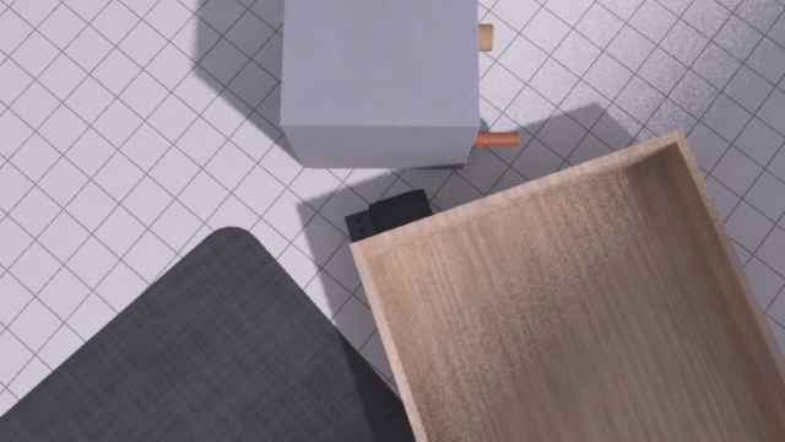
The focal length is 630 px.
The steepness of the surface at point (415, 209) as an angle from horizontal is 1 deg.
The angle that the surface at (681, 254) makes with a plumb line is 89 deg.
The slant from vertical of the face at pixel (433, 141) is 0 deg.
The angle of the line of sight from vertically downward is 10 deg.
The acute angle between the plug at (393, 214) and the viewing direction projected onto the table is 75 deg.
